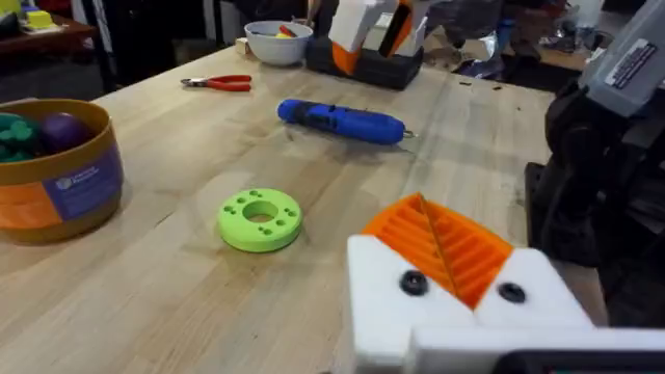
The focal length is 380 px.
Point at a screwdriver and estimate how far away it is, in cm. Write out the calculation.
Position in the image: (341, 118)
Edge pixels: (276, 110), (404, 132)
Size in pixels = √((404 − 276)² + (132 − 110)²) = 130 px
True size ≈ 20.8 cm
Depth = focal length × true size / size in pixels = 380 × 20.8 / 130 = 60.8 cm
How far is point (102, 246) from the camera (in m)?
0.377
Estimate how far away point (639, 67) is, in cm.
34.8
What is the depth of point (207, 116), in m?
0.628
